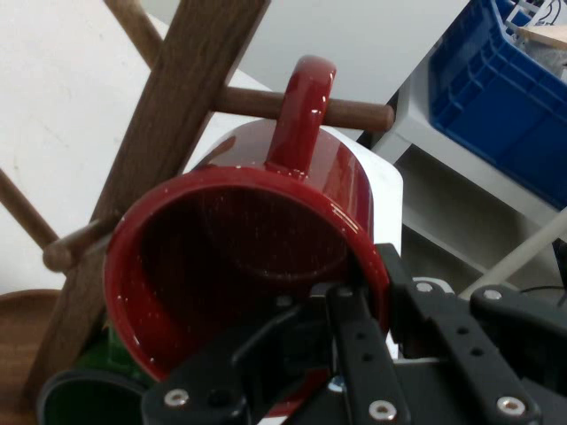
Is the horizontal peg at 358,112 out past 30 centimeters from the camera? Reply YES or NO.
NO
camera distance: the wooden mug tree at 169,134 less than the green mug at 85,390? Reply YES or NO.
YES
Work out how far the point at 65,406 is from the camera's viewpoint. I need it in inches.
9.8 inches
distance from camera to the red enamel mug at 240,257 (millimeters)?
238 millimeters
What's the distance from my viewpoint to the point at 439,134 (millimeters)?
1111 millimeters
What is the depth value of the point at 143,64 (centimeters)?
60.8 centimeters
